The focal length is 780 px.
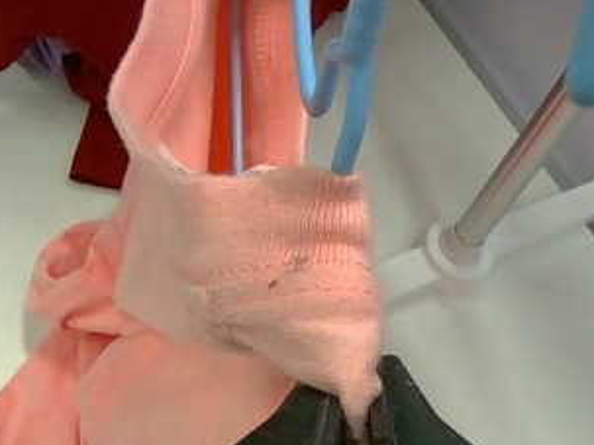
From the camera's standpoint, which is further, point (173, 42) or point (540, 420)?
point (540, 420)

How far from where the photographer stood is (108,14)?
544 millimetres

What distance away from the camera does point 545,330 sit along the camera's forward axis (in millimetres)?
597

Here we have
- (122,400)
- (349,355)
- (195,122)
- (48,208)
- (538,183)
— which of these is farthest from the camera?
(538,183)

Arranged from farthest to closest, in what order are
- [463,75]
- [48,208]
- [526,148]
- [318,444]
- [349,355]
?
[463,75] → [48,208] → [526,148] → [349,355] → [318,444]

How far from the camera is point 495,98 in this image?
0.726m

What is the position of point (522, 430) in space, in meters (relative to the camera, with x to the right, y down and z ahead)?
(0.165, 0.152, 0.547)

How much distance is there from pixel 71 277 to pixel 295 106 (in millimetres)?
260

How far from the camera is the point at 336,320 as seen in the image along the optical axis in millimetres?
121

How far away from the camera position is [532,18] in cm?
69.5

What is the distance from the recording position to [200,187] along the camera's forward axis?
132 mm

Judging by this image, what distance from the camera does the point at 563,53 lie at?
679mm

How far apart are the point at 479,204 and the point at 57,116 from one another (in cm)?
31.6

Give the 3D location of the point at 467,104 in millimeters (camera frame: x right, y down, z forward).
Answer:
(158, -108, 708)

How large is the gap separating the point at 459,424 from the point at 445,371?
0.133ft

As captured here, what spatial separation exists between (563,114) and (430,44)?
1.023 ft

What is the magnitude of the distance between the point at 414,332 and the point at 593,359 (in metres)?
0.153

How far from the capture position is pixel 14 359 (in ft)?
1.601

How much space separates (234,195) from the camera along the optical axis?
0.424 feet

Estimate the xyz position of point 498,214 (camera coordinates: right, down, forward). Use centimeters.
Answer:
(14.1, -0.5, 53.2)

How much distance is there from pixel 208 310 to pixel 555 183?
616 millimetres

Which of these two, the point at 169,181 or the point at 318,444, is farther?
the point at 169,181
